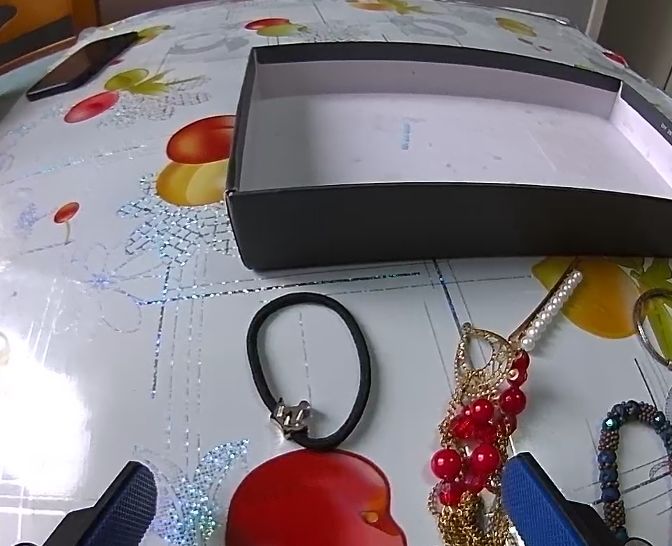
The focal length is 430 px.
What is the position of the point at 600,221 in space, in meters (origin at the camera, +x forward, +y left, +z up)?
(0.167, -0.119, 0.028)

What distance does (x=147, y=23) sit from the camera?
1.628 ft

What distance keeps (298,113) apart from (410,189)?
146 millimetres

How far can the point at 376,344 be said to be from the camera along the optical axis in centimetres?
15.2

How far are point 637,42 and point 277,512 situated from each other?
8.198ft

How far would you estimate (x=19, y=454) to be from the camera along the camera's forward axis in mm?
117

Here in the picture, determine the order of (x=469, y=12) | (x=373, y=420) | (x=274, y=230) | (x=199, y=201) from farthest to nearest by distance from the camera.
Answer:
(x=469, y=12) > (x=199, y=201) > (x=274, y=230) > (x=373, y=420)

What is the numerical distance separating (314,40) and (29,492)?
0.422 meters

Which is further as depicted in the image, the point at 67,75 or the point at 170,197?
the point at 67,75

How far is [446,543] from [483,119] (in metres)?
0.254

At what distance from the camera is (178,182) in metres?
0.221

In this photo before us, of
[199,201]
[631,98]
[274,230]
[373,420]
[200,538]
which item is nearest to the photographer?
[200,538]

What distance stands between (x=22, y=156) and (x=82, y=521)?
1.027 ft

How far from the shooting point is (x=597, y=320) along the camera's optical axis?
0.161 m

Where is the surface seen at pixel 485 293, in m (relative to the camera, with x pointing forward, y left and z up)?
(0.169, -0.062, -0.007)

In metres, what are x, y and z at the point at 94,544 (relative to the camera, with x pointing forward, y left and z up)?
(0.066, 0.051, -0.055)

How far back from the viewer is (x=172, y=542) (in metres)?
0.103

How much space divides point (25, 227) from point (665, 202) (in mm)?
339

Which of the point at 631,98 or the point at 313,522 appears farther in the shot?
the point at 631,98

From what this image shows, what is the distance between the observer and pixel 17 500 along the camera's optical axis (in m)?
0.105

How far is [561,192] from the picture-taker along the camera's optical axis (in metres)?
0.153

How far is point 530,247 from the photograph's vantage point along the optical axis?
179mm

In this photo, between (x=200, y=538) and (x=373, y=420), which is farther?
(x=373, y=420)
